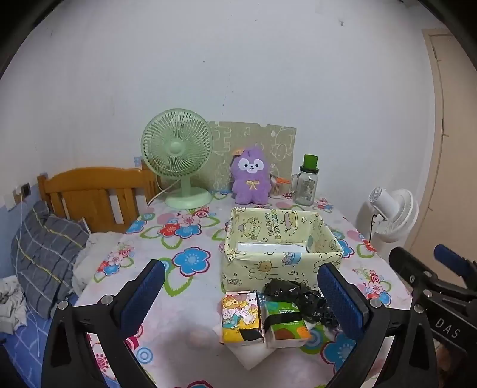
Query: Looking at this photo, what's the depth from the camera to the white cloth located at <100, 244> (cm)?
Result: 50.0 centimeters.
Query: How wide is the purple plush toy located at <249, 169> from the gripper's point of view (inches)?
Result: 5.1 inches.
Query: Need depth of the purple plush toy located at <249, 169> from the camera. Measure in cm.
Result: 64.4 centimeters.
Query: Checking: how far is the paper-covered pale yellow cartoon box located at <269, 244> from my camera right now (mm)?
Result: 418 millimeters.
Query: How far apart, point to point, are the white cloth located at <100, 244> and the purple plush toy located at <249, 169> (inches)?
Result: 23.9 inches.
